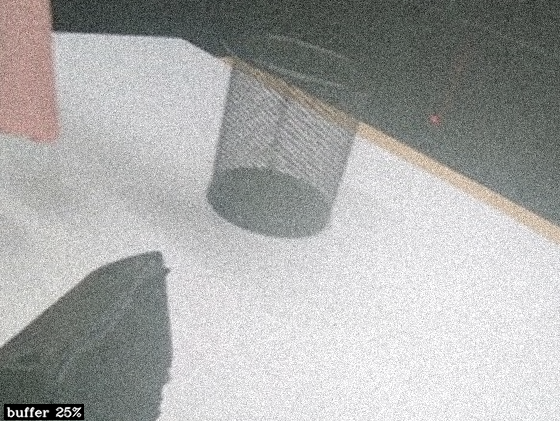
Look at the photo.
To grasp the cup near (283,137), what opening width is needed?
About 8cm.

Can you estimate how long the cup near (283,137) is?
About 13cm.

